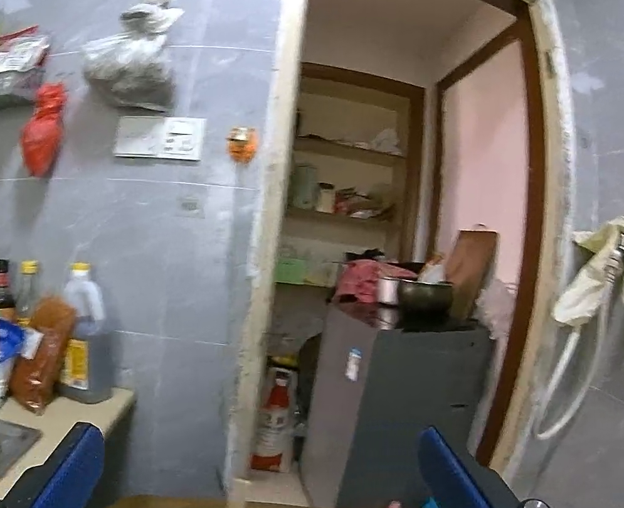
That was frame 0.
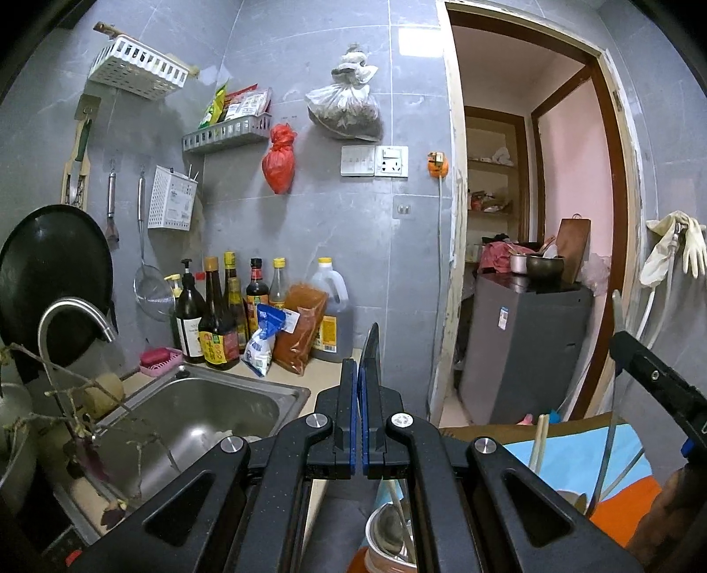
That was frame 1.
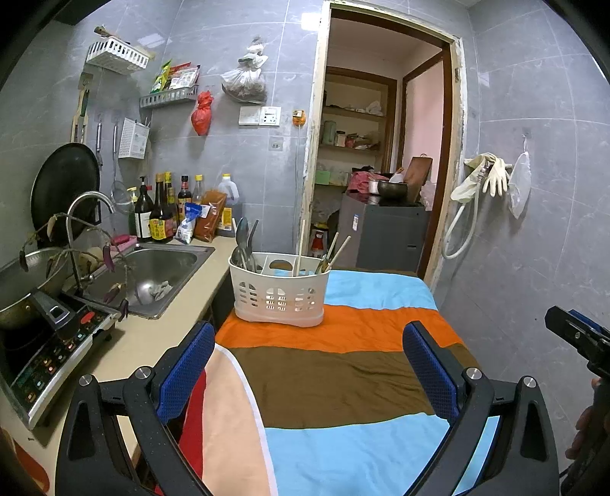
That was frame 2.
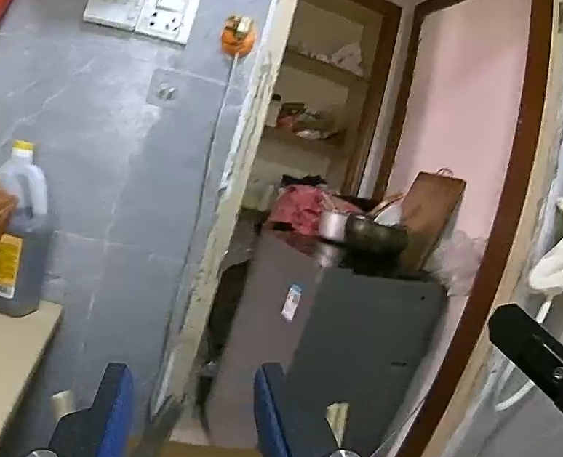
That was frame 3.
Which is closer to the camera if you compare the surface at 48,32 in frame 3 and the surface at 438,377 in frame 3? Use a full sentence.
Of the two, the surface at 48,32 in frame 3 and the surface at 438,377 in frame 3, the one nearest the camera is the surface at 48,32 in frame 3.
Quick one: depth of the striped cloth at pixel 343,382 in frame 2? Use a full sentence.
From the lens, the striped cloth at pixel 343,382 in frame 2 is about 0.331 metres away.
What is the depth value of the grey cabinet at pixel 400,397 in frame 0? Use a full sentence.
The scene depth at the grey cabinet at pixel 400,397 in frame 0 is 1.160 metres.
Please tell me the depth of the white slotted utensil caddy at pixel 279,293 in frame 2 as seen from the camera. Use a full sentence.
The camera's distance to the white slotted utensil caddy at pixel 279,293 in frame 2 comes out to 0.419 metres.
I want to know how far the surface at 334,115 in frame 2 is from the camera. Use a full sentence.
Looking through the camera, the surface at 334,115 in frame 2 is about 2.016 metres away.
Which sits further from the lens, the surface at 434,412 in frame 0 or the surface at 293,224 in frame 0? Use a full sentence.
Given the surface at 293,224 in frame 0 and the surface at 434,412 in frame 0, the farther one from the lens is the surface at 293,224 in frame 0.
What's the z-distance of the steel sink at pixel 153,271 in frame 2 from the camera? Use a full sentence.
The range from the camera to the steel sink at pixel 153,271 in frame 2 is 0.757 metres.
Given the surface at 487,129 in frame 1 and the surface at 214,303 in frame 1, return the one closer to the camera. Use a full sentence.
For the surface at 487,129 in frame 1 versus the surface at 214,303 in frame 1, closer to the camera is the surface at 214,303 in frame 1.
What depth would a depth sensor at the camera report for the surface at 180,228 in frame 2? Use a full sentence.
Measured from the camera, the surface at 180,228 in frame 2 is 0.814 metres away.
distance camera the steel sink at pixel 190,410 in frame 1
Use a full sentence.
The depth of the steel sink at pixel 190,410 in frame 1 is 0.526 metres.
